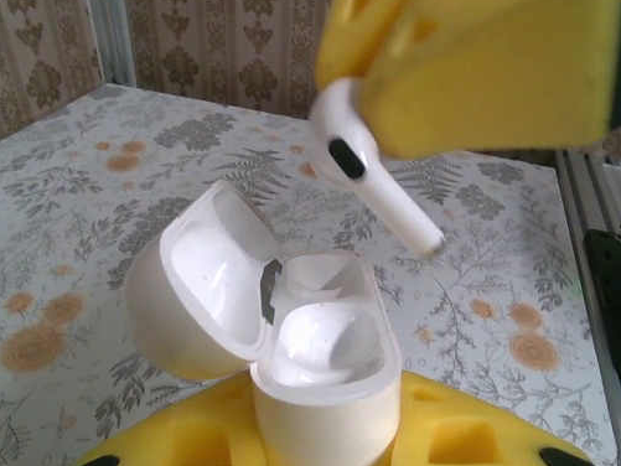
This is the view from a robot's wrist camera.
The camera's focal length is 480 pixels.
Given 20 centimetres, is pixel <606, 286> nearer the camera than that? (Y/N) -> N
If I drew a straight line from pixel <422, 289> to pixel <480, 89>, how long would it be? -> about 398 millimetres
